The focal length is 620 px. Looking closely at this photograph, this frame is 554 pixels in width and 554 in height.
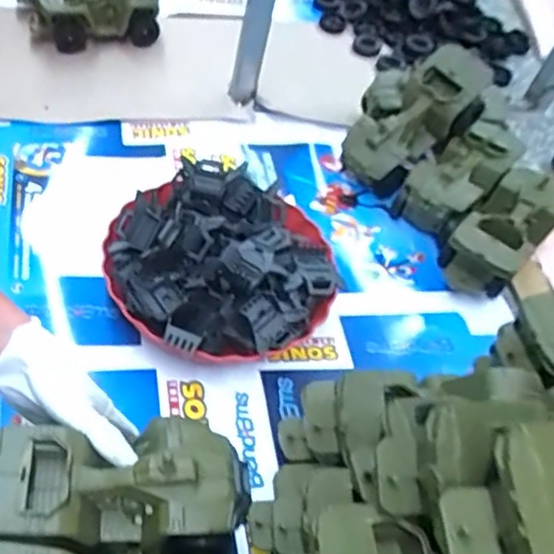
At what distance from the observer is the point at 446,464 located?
32.4cm

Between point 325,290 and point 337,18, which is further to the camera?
point 337,18

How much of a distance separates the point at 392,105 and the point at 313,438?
51.8 centimetres

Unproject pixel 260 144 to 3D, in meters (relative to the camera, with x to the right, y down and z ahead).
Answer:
(-0.031, -0.169, 0.868)

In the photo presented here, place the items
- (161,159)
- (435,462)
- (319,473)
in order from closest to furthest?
(435,462) < (319,473) < (161,159)

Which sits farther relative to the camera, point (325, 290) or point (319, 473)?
point (325, 290)

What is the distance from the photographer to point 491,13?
1206 mm

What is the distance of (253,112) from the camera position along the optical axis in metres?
0.899

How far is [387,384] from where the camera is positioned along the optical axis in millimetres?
493

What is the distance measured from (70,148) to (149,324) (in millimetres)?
327

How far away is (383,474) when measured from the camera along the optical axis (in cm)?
35.2

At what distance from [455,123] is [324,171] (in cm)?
15.9

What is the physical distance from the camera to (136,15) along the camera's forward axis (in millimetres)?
925

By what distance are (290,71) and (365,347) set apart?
534 mm

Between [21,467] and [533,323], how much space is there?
0.454m

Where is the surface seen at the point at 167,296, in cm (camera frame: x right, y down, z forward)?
(-11.2, 2.2, 61.0)

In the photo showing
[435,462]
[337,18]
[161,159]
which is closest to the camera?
[435,462]

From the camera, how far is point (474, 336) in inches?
28.79

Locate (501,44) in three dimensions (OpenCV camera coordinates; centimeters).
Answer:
(34.1, -35.9, 115.2)

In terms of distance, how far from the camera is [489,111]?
0.896 metres

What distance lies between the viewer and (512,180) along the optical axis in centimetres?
82.9

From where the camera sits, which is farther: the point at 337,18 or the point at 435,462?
the point at 337,18

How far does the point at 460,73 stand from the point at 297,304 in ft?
1.165
